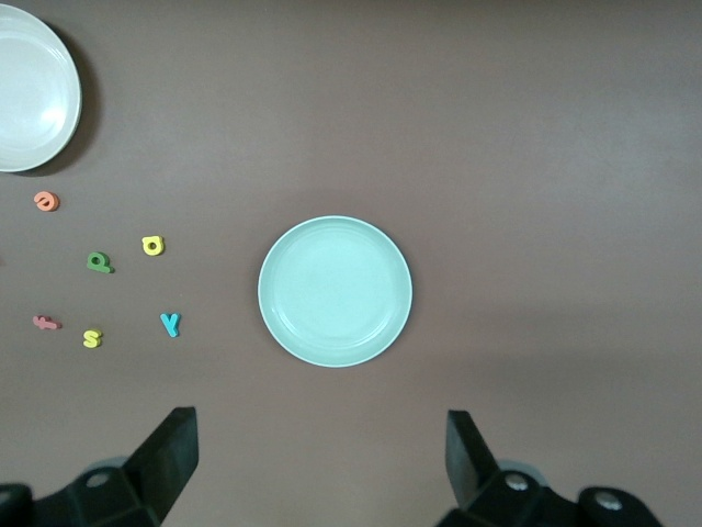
Question: How much more forward travel do the fingers need to be level with the green plate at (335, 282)?
Answer: 16.0 in.

